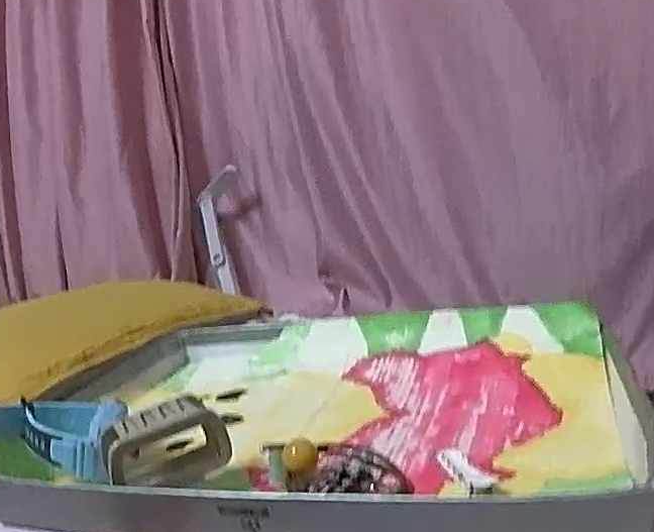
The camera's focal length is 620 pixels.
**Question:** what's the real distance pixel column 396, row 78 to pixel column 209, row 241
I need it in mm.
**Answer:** roughly 596 mm

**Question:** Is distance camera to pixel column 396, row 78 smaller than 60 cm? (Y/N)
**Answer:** N

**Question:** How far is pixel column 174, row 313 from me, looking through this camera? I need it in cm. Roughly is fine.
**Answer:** roughly 90 cm

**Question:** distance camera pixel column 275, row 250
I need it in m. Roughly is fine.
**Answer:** roughly 1.58 m

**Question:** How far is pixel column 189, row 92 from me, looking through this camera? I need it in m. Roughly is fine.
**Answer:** roughly 1.58 m

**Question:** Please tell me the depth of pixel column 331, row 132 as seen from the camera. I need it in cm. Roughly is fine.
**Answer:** roughly 143 cm

